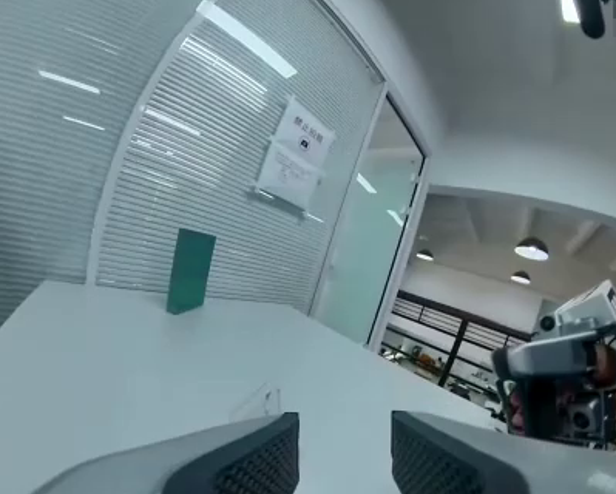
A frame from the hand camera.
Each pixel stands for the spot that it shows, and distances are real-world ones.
distance the point at (425, 470) and the point at (406, 420)
about 2.3 cm
So how far away from us is the point at (425, 470) in this picture?
about 5.8 cm
the point at (374, 298) or the point at (235, 196) nearer to camera
the point at (235, 196)
Farther one, the point at (261, 196) or the point at (306, 456)?
the point at (261, 196)
Quick sanity check: the point at (406, 420) more than 19 cm out from the camera?
nope
Between the point at (235, 196) and the point at (306, 456), how far is it?
about 98.4 cm
